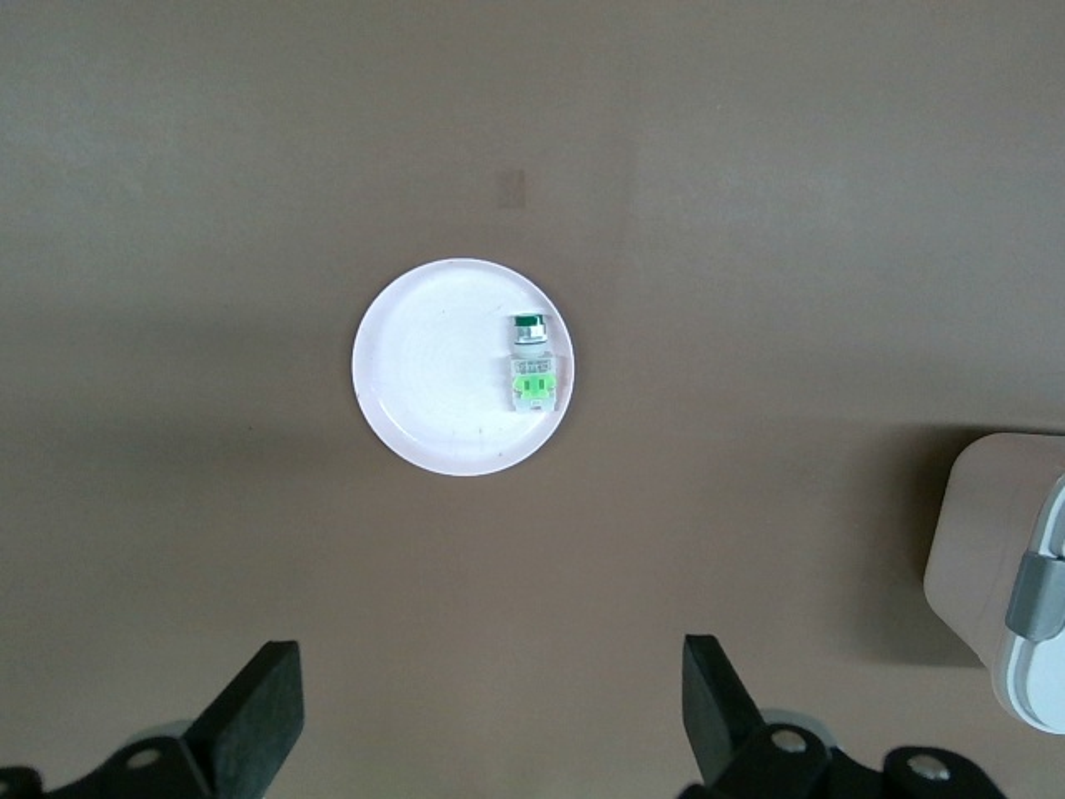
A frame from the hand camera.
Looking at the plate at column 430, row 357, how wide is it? 18.5 centimeters.
